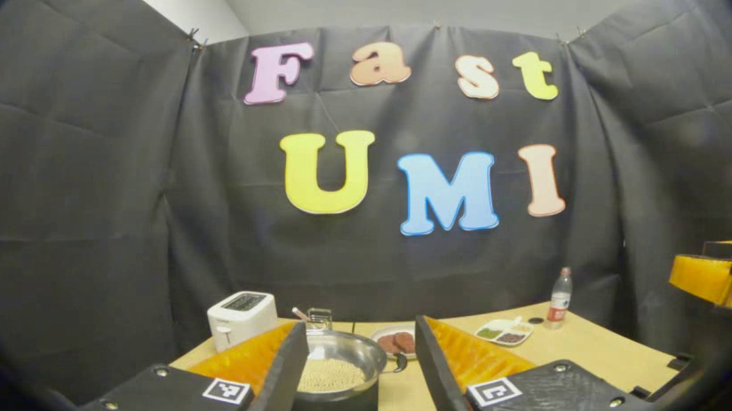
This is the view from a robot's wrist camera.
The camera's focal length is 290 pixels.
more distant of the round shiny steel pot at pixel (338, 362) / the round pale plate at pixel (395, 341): The round pale plate
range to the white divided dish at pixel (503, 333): 0.739 m
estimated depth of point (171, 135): 1.023 m
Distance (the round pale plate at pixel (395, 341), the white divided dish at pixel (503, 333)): 0.339 m
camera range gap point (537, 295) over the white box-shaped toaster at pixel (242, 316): 0.362 m
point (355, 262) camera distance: 1.032 m
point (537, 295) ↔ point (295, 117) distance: 1.314 m
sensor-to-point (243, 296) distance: 0.795 m
